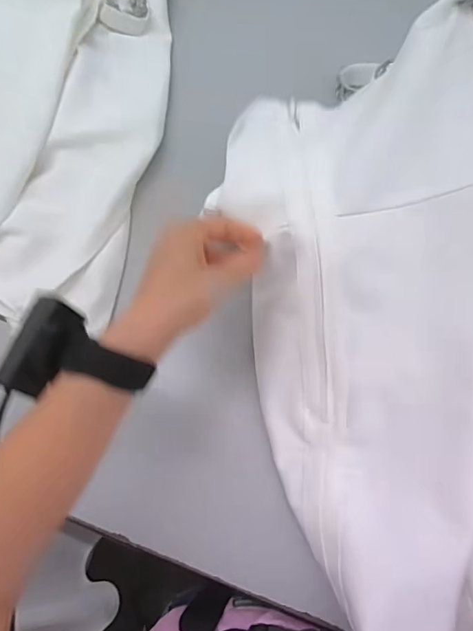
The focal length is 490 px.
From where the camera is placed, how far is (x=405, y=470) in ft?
1.240

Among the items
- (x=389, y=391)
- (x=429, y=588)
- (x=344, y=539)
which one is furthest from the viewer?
(x=389, y=391)

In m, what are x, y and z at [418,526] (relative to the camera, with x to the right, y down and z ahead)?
(0.146, 0.169, 0.354)

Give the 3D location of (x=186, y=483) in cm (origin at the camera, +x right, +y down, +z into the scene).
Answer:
(-4.7, 16.5, 45.8)

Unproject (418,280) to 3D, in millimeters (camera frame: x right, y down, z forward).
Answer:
(155, -27, 405)

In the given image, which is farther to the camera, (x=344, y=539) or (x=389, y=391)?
(x=389, y=391)

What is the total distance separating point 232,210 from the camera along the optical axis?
428 millimetres

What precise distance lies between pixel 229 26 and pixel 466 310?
17.81 inches

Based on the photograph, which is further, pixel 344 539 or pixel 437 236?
pixel 437 236

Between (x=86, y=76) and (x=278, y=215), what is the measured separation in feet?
0.954

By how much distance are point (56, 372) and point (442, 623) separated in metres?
0.330

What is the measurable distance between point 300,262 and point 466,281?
14.0 centimetres

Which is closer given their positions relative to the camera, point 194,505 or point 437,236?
point 437,236

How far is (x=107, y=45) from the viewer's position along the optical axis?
0.604 m

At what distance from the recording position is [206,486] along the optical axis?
458 mm

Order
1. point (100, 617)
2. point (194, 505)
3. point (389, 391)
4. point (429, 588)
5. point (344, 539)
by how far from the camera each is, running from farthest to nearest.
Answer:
point (100, 617)
point (194, 505)
point (389, 391)
point (344, 539)
point (429, 588)

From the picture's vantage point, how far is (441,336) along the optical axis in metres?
0.395

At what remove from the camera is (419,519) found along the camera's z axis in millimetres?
357

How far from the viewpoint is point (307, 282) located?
418 mm

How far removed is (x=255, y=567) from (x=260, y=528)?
0.035 m

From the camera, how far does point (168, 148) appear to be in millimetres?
571

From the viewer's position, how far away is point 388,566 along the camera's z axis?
345 mm

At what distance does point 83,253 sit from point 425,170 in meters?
0.332
